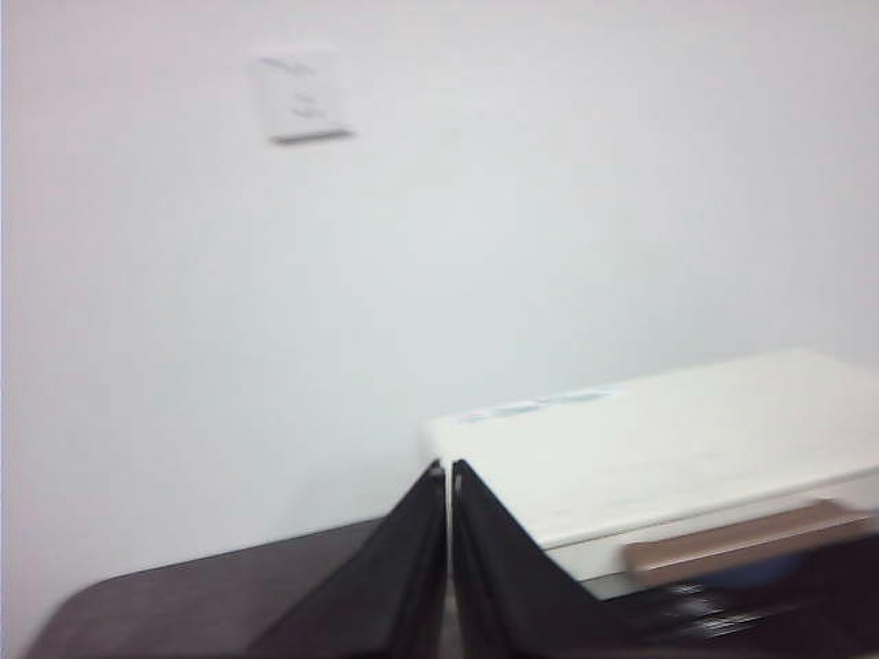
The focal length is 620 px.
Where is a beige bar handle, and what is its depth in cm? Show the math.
Position in the image: (664, 562)
Edges: (743, 522), (752, 561)
Apparent size = √((752 - 743)² + (561 - 522)²) = 40 px
Physical size ≈ 2.3 cm
Depth = focal length × physical size / apparent size = 620 × 2.3 / 40 = 35.6 cm
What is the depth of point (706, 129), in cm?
73.0
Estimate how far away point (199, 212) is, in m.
0.66
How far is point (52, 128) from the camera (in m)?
0.61
